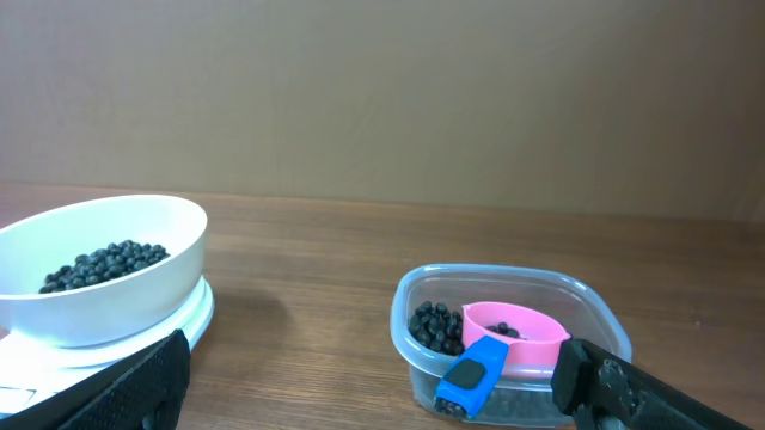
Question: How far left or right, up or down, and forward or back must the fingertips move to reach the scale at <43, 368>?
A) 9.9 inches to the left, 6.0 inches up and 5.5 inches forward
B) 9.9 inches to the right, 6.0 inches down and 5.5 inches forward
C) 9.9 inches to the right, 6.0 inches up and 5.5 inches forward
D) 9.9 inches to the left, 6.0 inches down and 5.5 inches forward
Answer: D) 9.9 inches to the left, 6.0 inches down and 5.5 inches forward

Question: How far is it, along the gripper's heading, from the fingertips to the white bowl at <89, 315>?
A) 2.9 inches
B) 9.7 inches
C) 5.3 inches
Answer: C) 5.3 inches

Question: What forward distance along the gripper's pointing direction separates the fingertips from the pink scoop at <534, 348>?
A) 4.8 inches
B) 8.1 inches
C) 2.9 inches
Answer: A) 4.8 inches

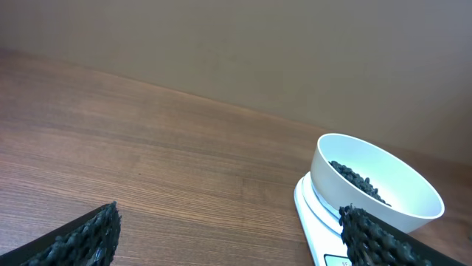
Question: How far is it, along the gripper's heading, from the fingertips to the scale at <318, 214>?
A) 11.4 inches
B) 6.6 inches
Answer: B) 6.6 inches

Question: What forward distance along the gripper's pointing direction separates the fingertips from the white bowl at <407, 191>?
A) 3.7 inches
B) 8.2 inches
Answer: B) 8.2 inches

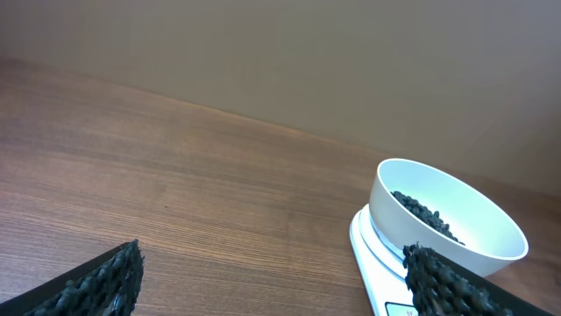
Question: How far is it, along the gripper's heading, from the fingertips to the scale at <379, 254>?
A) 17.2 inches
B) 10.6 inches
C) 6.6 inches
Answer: C) 6.6 inches

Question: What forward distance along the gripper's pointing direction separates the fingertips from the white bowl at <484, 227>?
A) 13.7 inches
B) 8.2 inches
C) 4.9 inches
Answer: B) 8.2 inches

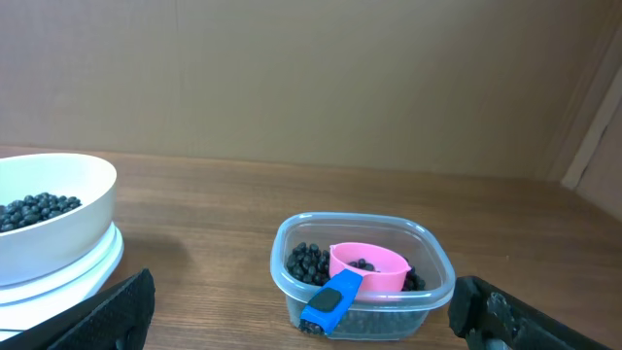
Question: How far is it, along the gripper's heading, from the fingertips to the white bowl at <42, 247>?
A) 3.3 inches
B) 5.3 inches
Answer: B) 5.3 inches

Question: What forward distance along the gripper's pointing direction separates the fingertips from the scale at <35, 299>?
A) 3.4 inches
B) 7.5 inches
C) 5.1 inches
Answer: C) 5.1 inches

